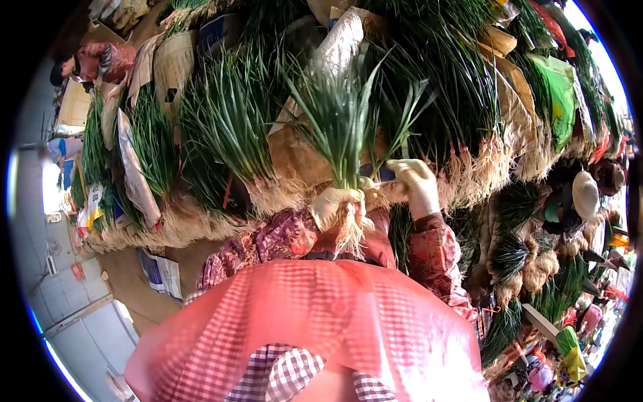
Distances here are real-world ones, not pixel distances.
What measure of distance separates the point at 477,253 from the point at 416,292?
1451 millimetres

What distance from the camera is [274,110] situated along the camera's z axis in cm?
48.7

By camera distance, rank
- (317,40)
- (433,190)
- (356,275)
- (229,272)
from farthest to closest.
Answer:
1. (317,40)
2. (433,190)
3. (229,272)
4. (356,275)

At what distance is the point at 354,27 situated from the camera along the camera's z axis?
16.40 inches

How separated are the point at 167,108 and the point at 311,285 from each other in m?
0.820

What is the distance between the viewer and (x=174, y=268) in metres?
1.473

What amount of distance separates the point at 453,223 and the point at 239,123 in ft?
4.119

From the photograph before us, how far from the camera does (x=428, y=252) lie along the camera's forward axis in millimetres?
330

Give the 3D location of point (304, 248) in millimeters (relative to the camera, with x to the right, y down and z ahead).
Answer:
(-43, 88, 361)

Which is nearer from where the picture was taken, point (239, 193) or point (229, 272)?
point (229, 272)

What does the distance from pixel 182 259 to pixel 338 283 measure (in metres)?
1.860

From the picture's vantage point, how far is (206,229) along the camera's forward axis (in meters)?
0.800

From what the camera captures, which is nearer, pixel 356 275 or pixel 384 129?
pixel 356 275

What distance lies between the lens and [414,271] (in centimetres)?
36.7

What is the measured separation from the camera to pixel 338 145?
38.8 centimetres

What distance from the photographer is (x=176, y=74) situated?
0.516 metres

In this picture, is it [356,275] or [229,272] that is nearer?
[356,275]

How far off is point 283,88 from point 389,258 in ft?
1.739

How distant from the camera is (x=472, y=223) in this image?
1.197 meters

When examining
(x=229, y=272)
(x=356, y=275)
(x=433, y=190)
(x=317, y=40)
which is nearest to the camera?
(x=356, y=275)

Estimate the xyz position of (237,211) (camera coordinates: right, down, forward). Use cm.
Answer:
(-31.3, 4.1, 66.1)

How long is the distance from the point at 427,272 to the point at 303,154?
0.388m

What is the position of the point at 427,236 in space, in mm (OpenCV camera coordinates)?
(177, 66, 335)
